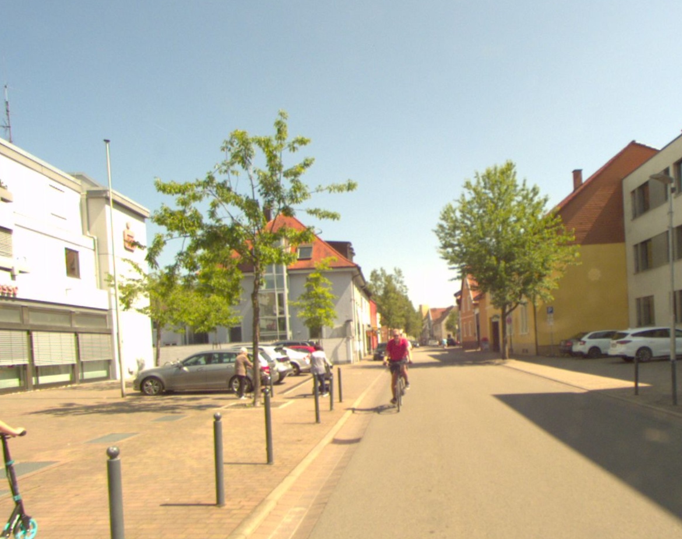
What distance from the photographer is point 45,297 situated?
2319cm

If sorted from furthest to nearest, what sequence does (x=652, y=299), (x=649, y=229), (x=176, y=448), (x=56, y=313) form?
(x=652, y=299)
(x=649, y=229)
(x=56, y=313)
(x=176, y=448)

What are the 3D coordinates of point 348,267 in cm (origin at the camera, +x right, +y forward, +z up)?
(83, 4088, 4)

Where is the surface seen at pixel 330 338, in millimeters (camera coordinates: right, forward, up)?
(-571, 38063, -5047)

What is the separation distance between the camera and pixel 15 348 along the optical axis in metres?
20.9

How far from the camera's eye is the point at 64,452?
362 inches

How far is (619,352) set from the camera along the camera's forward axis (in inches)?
819

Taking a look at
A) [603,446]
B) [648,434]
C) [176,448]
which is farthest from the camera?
[176,448]

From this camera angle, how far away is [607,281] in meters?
31.9

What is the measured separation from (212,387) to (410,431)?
376 inches

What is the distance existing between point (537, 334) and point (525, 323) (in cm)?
322

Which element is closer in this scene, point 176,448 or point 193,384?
point 176,448

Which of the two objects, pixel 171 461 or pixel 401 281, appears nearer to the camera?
pixel 171 461

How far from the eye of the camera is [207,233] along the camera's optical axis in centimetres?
1358

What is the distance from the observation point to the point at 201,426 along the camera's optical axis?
11549 millimetres

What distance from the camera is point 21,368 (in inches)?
838

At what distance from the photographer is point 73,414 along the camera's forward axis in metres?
14.3

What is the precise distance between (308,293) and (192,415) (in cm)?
2829

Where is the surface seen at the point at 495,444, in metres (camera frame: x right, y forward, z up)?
(2.39, 7.61, -2.68)

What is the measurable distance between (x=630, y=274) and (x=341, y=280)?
2048cm

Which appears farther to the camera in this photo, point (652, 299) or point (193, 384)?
point (652, 299)

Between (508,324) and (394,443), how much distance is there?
1237 inches

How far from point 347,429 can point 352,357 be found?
27.5m
